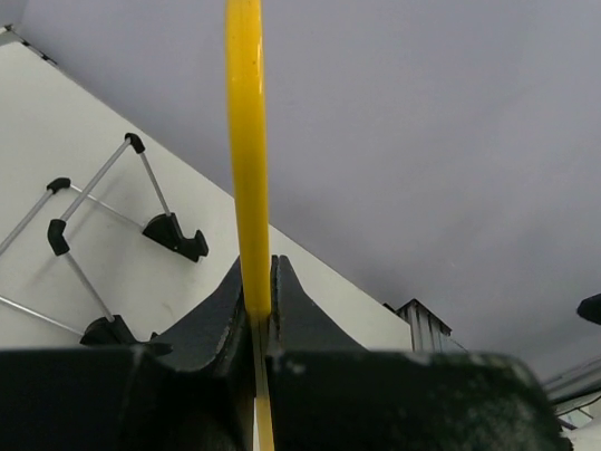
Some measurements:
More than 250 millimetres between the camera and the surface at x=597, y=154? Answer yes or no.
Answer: Yes
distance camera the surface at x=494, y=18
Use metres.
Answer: About 0.509 metres
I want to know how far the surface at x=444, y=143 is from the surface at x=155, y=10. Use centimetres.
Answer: About 42.3 centimetres
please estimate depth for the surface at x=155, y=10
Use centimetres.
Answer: About 55.3 centimetres
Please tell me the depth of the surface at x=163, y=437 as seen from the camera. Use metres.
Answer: About 0.042 metres
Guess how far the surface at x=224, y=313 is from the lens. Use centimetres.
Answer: About 9.4 centimetres
